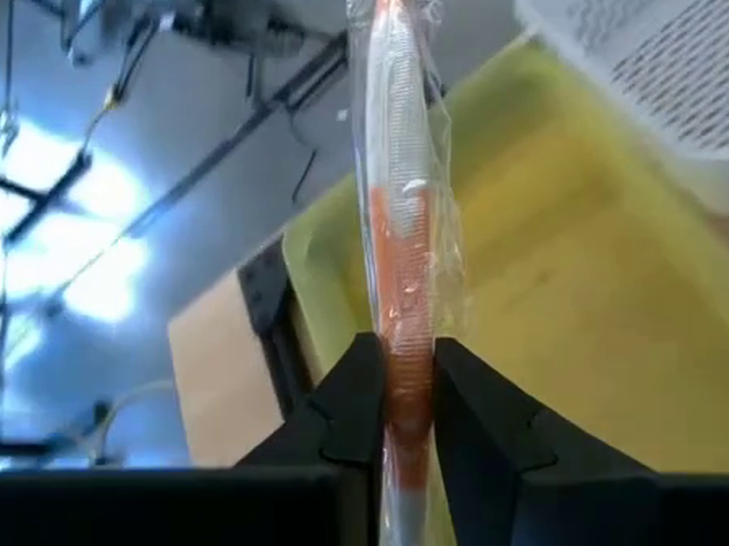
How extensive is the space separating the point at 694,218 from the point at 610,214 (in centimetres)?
4.4

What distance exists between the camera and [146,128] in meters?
2.286

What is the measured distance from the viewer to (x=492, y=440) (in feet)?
0.217

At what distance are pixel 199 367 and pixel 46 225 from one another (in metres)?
2.484

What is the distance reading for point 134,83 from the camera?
2.466 m

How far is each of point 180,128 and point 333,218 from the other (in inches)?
77.91

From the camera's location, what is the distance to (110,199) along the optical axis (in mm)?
2253

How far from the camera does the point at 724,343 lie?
0.272 meters

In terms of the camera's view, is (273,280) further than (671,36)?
Yes

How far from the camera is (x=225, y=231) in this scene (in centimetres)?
179.4

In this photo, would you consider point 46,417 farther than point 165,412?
Yes

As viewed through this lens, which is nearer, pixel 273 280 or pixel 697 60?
pixel 697 60

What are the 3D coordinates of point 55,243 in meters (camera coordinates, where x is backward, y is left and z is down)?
(-2.376, 1.426, -0.138)

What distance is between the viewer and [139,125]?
2.320 m

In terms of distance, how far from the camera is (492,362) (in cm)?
32.8

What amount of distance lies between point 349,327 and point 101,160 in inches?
96.41

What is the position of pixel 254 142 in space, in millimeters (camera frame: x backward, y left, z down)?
(-1871, 394, -466)

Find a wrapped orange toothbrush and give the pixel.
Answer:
[398,223]
